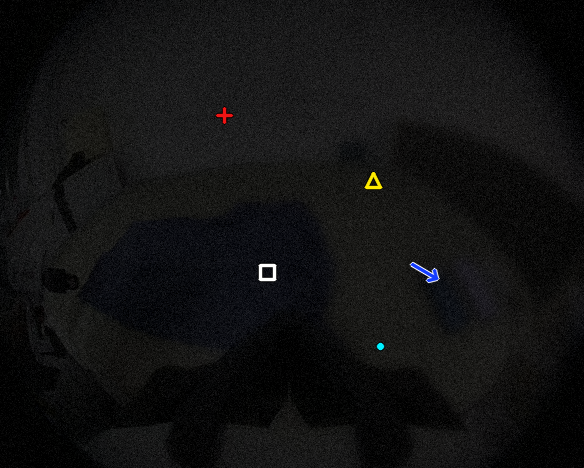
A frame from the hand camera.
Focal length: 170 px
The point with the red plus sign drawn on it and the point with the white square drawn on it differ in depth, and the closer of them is the point with the white square drawn on it.
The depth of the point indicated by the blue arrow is 26.1 centimeters.
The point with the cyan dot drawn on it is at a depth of 19.0 centimeters.
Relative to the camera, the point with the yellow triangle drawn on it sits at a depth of 65.9 centimeters.
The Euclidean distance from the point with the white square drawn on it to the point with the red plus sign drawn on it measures 108.9 centimeters.
